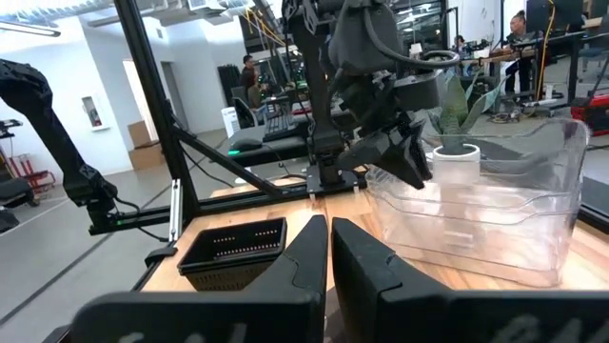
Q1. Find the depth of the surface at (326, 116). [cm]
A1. 67.3 centimetres

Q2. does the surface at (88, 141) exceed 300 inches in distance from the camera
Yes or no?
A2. No

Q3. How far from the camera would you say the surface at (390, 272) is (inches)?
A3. 2.6 inches

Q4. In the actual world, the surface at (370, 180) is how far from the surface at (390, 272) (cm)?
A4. 41.5 centimetres

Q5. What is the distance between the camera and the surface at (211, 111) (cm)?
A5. 525.4 centimetres

